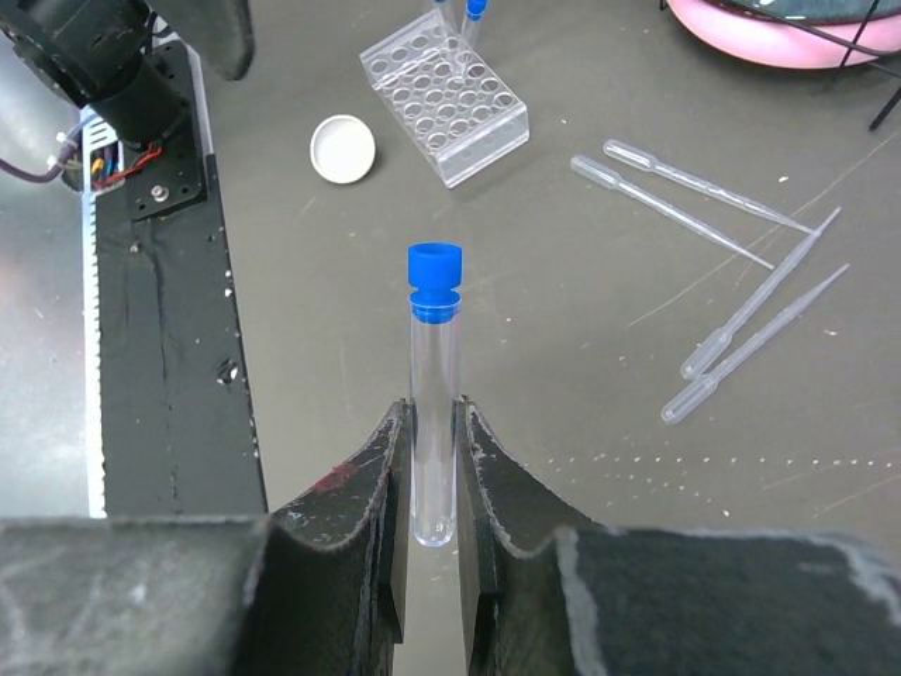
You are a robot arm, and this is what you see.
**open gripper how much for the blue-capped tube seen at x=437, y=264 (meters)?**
0.012 m

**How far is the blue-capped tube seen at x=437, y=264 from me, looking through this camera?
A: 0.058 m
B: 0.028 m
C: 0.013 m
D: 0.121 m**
D: 0.121 m

